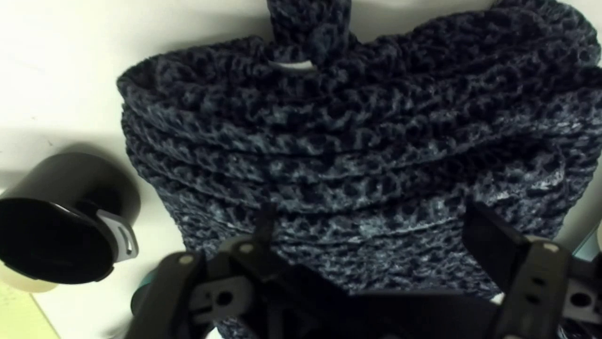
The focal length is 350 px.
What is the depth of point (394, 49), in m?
0.246
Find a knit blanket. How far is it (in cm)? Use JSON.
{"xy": [435, 116], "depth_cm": 21.7}
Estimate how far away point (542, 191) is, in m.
0.222
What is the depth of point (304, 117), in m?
0.197
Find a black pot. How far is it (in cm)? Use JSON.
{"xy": [69, 210], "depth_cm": 29.6}
